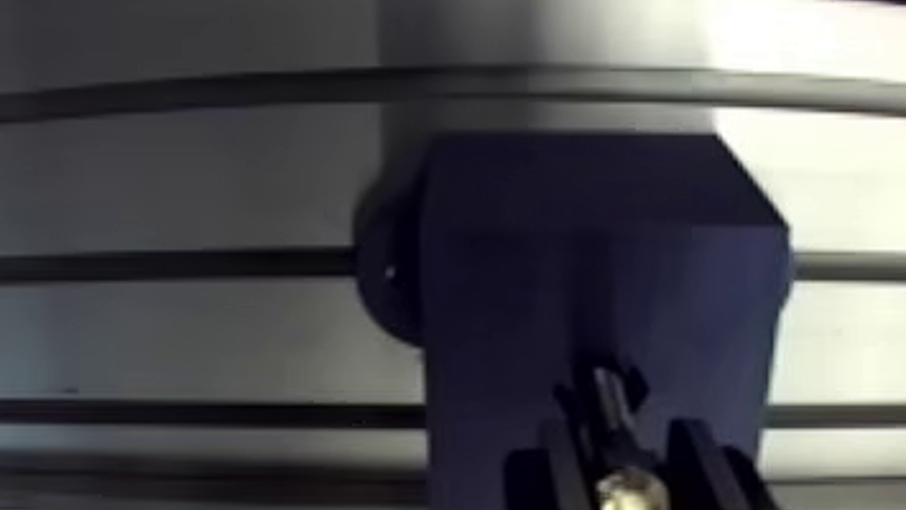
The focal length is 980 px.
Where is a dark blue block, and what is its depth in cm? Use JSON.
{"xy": [601, 258], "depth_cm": 19.2}
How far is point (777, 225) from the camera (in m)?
0.188
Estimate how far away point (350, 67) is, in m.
0.244
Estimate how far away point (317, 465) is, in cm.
30.6
